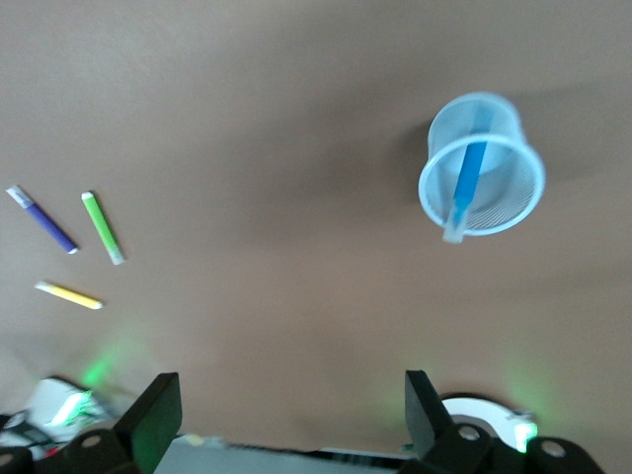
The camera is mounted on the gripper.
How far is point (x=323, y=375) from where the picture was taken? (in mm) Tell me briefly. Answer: Roughly 684 mm from the viewpoint.
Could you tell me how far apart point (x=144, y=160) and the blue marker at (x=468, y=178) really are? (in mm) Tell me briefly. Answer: The distance is about 393 mm.
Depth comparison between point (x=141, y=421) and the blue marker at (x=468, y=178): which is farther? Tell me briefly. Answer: The blue marker at (x=468, y=178) is further away.
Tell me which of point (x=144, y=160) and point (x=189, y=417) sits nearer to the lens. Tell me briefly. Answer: Point (x=144, y=160).
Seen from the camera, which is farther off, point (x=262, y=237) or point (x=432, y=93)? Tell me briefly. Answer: Farther: point (x=262, y=237)
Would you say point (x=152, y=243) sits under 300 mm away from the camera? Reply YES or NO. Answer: NO
